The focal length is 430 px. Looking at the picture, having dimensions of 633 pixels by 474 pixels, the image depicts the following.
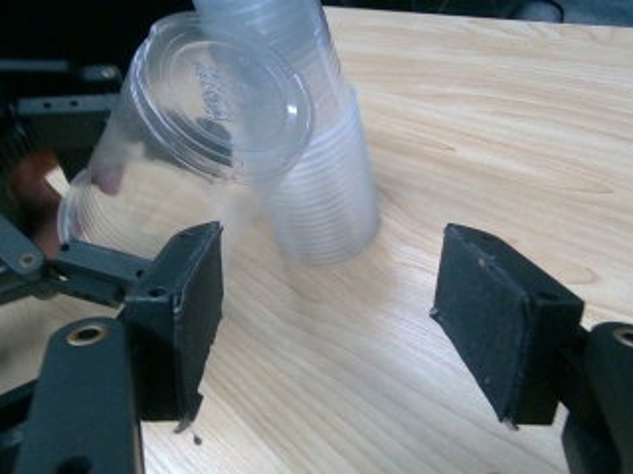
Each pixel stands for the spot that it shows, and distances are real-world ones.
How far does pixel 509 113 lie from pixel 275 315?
230mm

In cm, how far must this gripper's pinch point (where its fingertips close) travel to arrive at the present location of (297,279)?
15.8

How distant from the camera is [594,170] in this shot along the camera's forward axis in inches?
10.72

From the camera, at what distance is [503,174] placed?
28.9 centimetres

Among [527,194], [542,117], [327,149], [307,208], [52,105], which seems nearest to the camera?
[52,105]

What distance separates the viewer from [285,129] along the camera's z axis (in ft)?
0.38

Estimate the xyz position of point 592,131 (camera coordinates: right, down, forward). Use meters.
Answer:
(0.182, -0.070, 0.296)

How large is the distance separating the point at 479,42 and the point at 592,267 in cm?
26.5

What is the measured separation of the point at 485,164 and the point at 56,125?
256mm

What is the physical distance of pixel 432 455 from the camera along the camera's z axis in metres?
0.19

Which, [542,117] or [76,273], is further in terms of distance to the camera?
[542,117]

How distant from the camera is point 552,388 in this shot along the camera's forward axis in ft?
0.24

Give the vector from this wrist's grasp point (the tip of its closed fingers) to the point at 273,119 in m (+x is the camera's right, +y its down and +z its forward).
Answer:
(-0.013, -0.038, 0.002)

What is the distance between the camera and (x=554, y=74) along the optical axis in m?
0.35

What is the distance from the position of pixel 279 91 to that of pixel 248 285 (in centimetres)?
17.5

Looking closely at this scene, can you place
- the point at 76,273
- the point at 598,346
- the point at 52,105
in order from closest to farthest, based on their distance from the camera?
the point at 598,346, the point at 76,273, the point at 52,105

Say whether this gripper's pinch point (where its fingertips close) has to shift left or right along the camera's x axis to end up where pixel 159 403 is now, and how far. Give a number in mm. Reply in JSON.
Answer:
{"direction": "left", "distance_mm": 28}

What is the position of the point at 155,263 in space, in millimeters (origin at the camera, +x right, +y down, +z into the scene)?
(-30, 5, 79)

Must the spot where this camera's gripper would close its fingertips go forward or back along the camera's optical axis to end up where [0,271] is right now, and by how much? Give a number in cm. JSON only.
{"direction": "forward", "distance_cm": 1.8}

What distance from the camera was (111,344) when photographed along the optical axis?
2.44 inches

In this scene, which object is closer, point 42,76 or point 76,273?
point 76,273

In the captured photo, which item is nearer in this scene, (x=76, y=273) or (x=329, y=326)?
(x=76, y=273)

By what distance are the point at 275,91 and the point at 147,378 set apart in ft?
0.27

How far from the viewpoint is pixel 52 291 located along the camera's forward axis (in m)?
0.14

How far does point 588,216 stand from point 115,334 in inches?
10.37

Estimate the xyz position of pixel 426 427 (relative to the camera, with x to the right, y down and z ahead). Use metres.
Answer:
(0.049, 0.085, 0.195)

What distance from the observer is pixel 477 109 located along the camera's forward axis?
0.34 m
